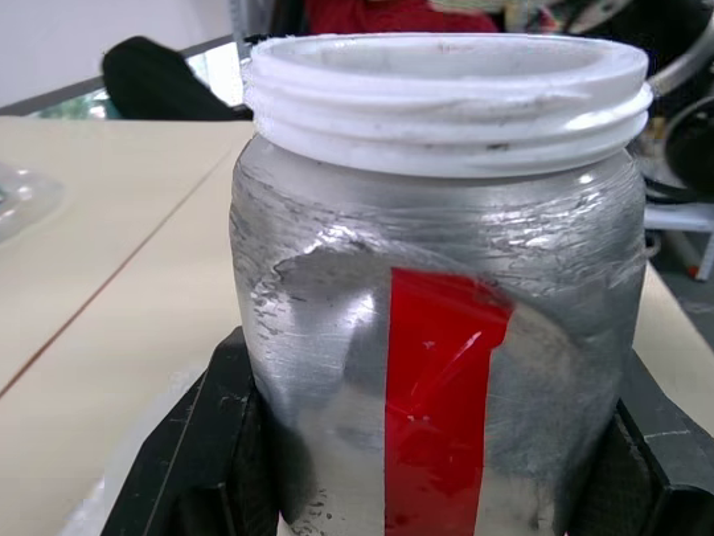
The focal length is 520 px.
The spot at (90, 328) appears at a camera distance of 28.9 centimetres.
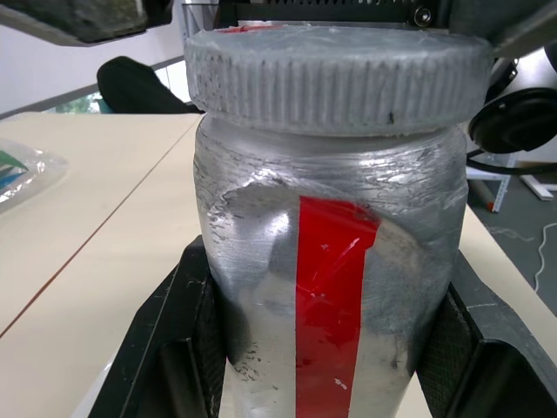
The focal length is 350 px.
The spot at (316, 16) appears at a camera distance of 8.2 centimetres.
